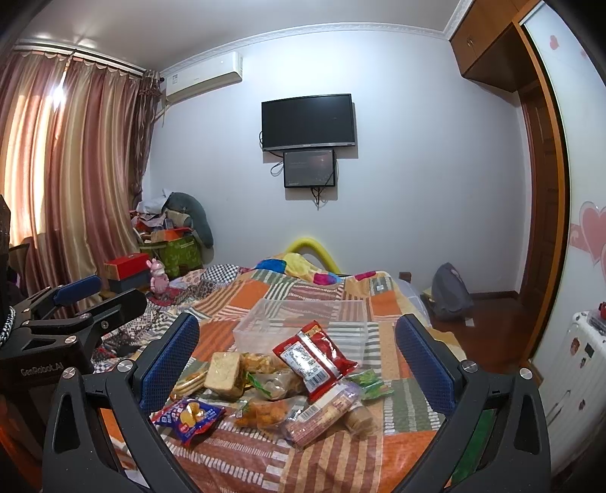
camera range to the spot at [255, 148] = 178 cm
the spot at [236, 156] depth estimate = 183 cm
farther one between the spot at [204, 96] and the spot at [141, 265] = the spot at [204, 96]
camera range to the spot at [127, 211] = 169 cm
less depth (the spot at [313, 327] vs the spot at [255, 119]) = the spot at [313, 327]
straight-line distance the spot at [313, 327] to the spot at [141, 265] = 122 cm
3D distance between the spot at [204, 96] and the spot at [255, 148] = 83 cm
